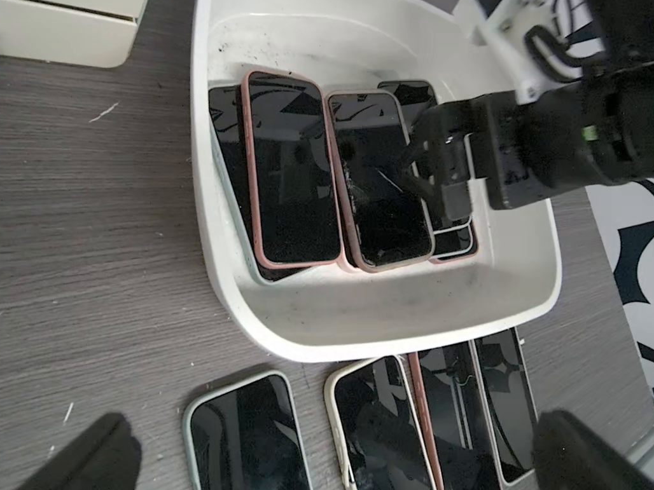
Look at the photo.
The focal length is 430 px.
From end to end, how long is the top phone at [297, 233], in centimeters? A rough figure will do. approx. 15 centimeters
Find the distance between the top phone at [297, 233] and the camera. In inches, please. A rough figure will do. approx. 13 inches
